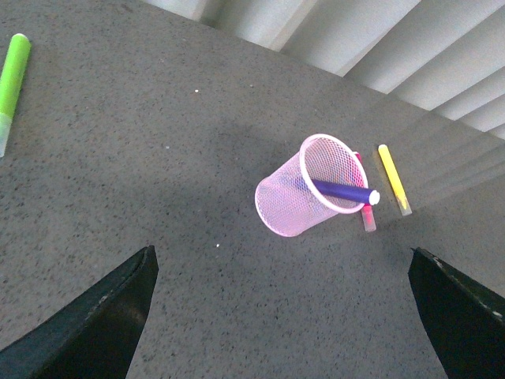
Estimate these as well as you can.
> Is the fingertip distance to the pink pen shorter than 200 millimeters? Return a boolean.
False
